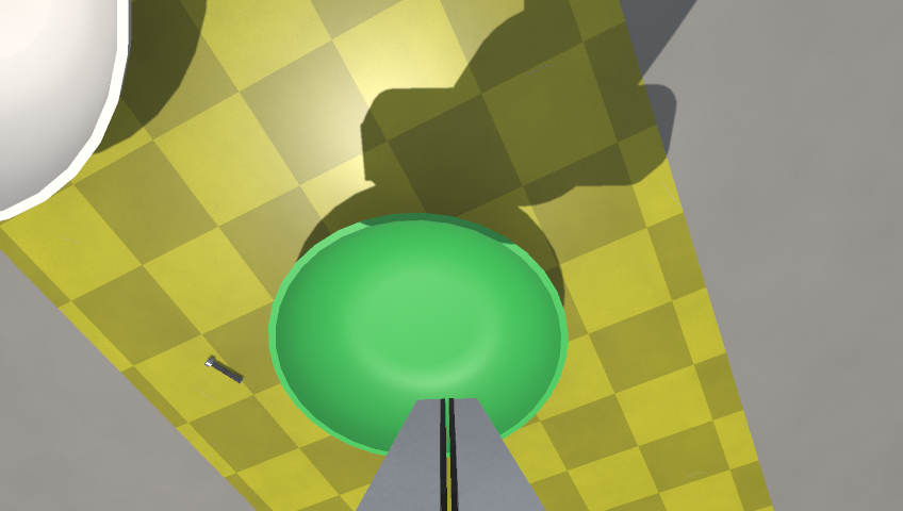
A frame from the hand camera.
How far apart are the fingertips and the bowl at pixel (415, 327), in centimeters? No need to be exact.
12

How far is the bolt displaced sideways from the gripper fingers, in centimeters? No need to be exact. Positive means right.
-11

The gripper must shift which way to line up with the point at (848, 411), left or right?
right

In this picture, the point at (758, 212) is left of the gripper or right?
right

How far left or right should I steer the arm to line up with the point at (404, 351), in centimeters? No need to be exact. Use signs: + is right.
-2

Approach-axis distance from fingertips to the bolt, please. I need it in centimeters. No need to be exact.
11

